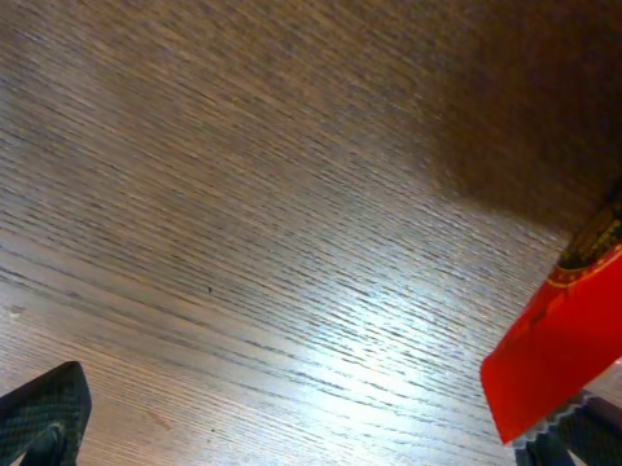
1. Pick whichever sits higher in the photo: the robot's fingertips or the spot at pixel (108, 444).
The robot's fingertips.
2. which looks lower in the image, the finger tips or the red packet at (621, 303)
The finger tips.
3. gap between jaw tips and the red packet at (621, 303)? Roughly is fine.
Approx. 7 centimeters.
